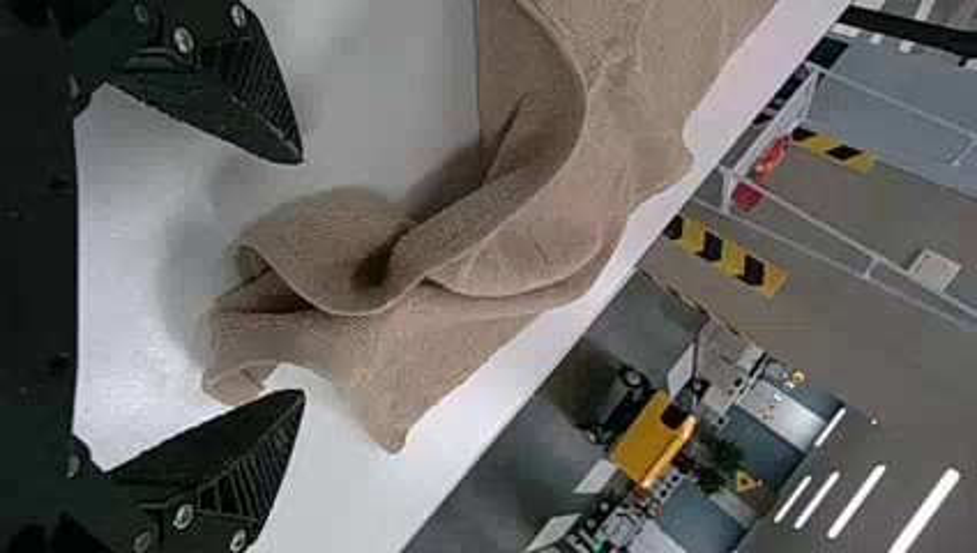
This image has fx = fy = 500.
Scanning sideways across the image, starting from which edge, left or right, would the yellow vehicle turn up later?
Left
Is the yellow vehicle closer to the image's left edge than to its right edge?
No
